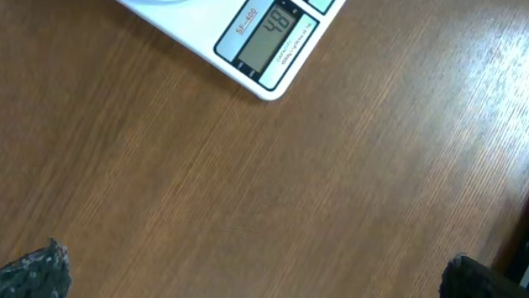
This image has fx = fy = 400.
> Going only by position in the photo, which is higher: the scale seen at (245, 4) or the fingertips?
The scale seen at (245, 4)
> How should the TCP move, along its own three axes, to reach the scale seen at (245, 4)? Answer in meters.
Left 0.01 m; up 0.03 m; forward 0.25 m
